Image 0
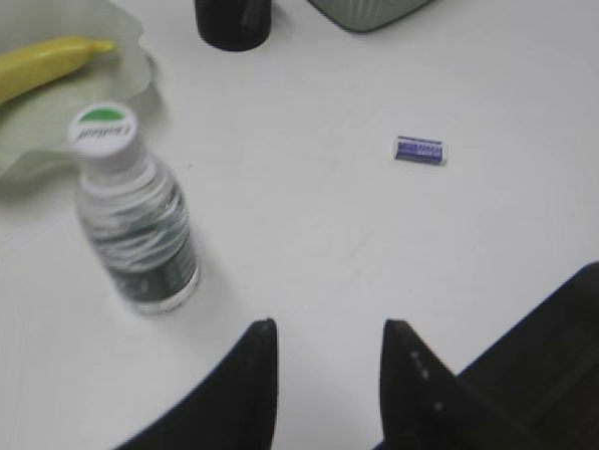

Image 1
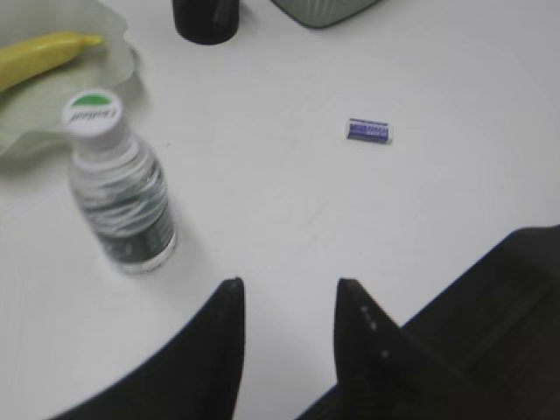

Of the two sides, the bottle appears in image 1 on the left.
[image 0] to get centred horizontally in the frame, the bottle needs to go right.
